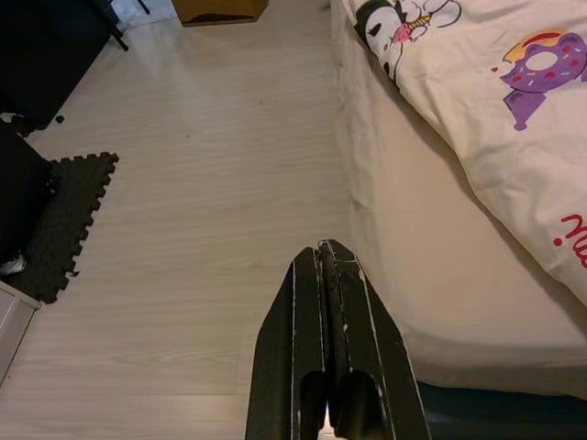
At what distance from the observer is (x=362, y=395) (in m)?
0.07

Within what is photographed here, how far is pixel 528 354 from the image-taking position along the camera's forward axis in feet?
1.17

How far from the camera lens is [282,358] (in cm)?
7.1

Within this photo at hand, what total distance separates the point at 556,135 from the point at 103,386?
0.94m

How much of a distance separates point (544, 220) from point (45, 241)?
1204mm

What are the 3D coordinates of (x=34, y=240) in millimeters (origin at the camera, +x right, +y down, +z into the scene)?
(-767, 60, 1078)

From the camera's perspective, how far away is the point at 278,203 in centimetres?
100.8

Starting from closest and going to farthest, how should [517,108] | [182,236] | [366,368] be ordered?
[366,368] → [517,108] → [182,236]

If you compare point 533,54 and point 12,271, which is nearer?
point 533,54

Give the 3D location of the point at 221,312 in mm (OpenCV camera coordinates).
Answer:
(-177, 212, 861)

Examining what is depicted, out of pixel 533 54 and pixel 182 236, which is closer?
pixel 533 54

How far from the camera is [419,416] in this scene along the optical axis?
0.06 meters

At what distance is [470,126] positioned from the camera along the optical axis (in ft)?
1.36

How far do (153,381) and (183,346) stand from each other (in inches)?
3.70

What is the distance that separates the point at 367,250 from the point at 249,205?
0.60m

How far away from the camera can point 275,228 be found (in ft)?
3.15

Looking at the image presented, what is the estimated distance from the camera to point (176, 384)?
797 millimetres

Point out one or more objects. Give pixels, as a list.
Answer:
- wooden floor [211,184]
